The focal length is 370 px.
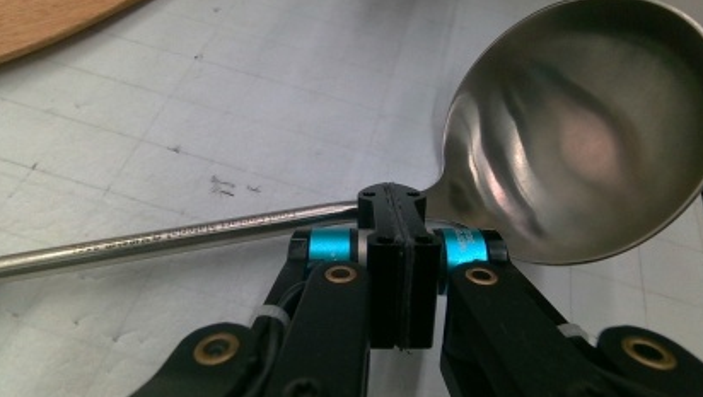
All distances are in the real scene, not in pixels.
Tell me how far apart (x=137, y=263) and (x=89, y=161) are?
39 mm

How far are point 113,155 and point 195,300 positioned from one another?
5.5 centimetres

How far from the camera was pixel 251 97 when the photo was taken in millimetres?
133

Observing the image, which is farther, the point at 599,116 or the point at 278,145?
the point at 278,145

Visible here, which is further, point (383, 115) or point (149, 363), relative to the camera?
point (383, 115)

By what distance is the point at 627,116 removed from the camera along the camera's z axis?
82mm

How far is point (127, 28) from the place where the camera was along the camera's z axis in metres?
0.141

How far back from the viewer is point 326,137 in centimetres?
12.9

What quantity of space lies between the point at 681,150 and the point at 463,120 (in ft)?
0.161

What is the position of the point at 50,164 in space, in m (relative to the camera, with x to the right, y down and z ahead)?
(-0.092, -0.010, 0.113)

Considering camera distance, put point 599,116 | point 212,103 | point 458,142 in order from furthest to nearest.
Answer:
1. point 212,103
2. point 458,142
3. point 599,116

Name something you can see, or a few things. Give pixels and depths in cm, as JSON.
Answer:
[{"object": "ladle", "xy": [579, 128], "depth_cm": 8.9}]

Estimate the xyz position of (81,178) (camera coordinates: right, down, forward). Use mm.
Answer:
(-82, -6, 112)

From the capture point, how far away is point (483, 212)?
0.101m

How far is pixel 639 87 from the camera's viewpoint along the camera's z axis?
3.16 inches

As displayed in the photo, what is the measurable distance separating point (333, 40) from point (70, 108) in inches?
3.84

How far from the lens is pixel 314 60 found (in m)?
0.145

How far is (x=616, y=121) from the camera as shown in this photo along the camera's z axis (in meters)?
0.084
